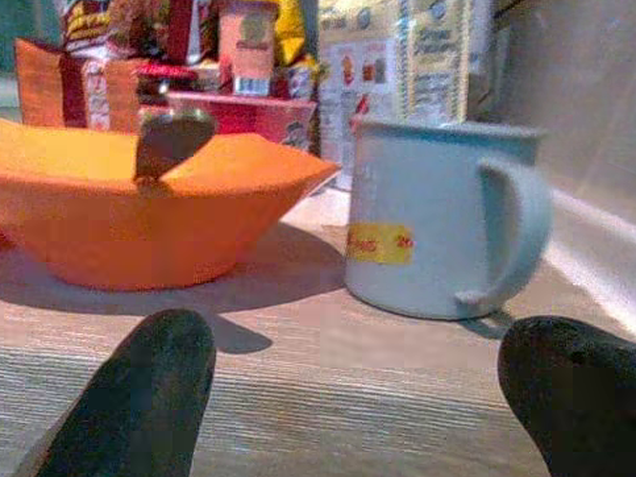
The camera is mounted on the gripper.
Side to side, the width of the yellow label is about 17 mm.
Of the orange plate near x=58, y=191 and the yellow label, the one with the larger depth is the yellow label.
